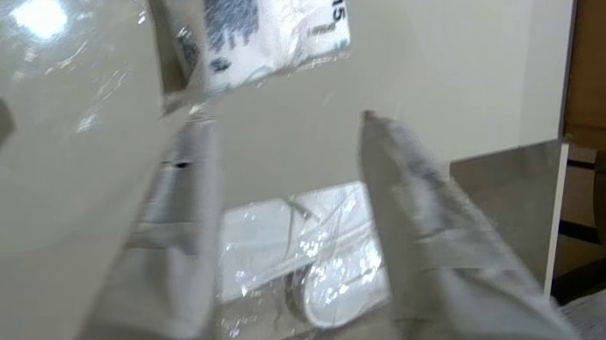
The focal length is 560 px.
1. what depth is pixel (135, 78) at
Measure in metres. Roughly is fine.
0.29
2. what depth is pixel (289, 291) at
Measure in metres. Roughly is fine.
0.64
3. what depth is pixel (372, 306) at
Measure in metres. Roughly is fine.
0.72
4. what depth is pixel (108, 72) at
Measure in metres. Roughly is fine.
0.28
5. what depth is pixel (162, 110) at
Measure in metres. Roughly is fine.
0.31
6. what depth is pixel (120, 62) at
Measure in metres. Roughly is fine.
0.29
